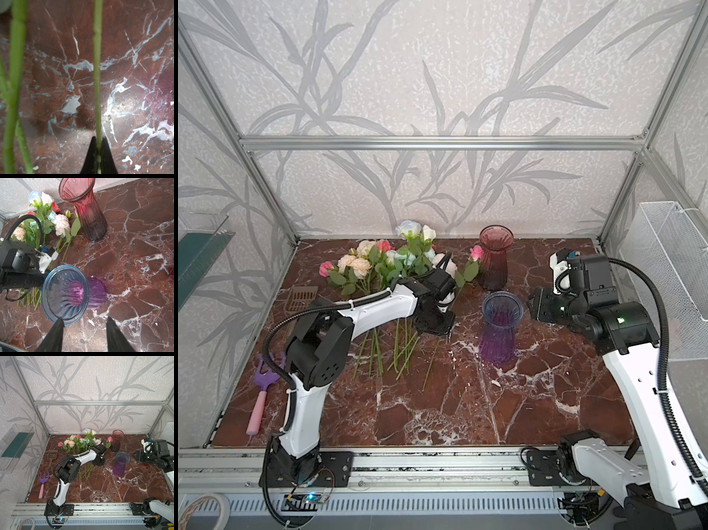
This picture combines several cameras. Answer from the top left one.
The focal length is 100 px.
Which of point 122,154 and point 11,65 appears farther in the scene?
point 122,154

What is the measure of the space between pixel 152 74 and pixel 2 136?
157 mm

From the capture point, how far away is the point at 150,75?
0.096 m

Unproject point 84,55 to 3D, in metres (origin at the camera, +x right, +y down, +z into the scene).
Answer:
(-0.002, -0.026, 0.088)

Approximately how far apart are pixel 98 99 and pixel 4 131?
0.296ft

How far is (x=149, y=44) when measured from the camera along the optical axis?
0.088 metres

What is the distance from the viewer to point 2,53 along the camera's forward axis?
0.278 feet

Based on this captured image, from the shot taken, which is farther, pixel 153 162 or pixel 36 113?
pixel 153 162

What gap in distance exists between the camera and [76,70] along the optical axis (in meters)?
0.091

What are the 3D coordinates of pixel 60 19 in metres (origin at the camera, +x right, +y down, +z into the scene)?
(-0.020, -0.050, 0.080)

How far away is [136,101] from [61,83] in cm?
8.1

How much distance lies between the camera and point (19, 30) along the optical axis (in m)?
0.081

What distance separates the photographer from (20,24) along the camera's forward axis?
0.080m

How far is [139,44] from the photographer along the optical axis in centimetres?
8.7

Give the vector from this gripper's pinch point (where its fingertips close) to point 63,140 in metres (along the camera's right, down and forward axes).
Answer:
(-0.036, 0.003, 0.014)

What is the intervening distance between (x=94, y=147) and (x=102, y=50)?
7.7 cm

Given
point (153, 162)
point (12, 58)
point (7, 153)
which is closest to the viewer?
point (12, 58)

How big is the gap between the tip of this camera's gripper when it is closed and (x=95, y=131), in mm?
13

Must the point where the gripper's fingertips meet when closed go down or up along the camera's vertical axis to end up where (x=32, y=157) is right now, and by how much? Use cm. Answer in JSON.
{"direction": "down", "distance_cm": 1.8}

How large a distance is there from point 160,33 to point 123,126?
0.325 feet

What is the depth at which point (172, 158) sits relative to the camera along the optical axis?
0.421 ft

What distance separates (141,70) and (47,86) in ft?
0.302

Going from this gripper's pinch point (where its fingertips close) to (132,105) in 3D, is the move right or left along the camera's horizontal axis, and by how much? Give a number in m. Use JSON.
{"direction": "right", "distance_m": 0.039}

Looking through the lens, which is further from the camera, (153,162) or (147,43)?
(153,162)

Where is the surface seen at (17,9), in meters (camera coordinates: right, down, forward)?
(-0.049, -0.053, 0.078)

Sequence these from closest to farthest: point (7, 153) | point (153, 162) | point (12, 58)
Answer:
point (12, 58) → point (7, 153) → point (153, 162)

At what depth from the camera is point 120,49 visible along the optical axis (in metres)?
0.088
